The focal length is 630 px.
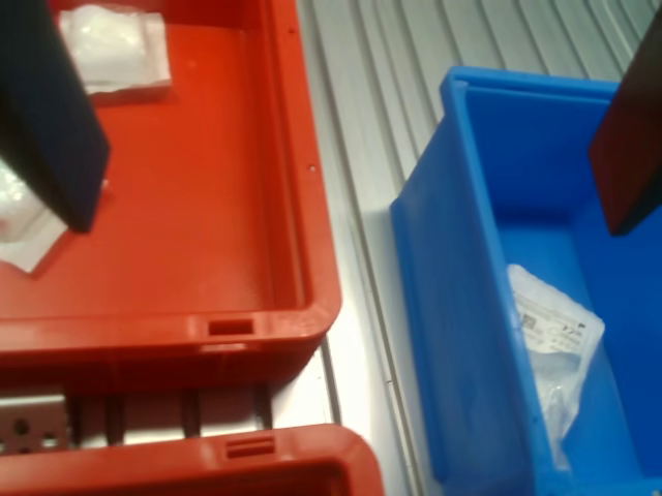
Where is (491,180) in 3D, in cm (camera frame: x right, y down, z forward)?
(11.0, -4.2, 43.3)

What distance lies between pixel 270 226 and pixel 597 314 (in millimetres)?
232

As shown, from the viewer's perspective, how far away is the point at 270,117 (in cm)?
39.6

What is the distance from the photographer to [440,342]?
0.367 meters

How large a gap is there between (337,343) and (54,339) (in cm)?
17.1

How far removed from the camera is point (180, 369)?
12.59 inches

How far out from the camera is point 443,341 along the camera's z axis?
14.23 inches

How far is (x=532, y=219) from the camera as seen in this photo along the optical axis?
1.539ft

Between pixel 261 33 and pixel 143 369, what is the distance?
23.5cm

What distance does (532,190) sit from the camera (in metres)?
0.448

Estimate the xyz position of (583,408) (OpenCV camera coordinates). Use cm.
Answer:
(16.0, 10.6, 40.4)

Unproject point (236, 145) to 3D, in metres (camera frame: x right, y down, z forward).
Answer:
(-0.066, -0.067, 0.439)

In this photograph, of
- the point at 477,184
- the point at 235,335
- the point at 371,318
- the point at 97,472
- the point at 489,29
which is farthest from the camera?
the point at 489,29

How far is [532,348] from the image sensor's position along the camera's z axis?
383 mm

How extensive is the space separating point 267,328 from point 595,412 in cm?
23.4

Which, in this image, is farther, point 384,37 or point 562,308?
point 384,37

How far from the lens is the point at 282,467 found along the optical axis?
27.4cm

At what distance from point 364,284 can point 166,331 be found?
0.523 ft

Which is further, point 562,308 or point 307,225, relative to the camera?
point 562,308

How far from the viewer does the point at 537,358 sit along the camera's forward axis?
0.373 meters

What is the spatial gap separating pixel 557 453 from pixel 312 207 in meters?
0.184

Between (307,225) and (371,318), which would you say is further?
(371,318)

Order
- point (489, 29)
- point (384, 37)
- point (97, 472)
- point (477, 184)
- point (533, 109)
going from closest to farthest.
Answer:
point (97, 472) → point (477, 184) → point (533, 109) → point (384, 37) → point (489, 29)
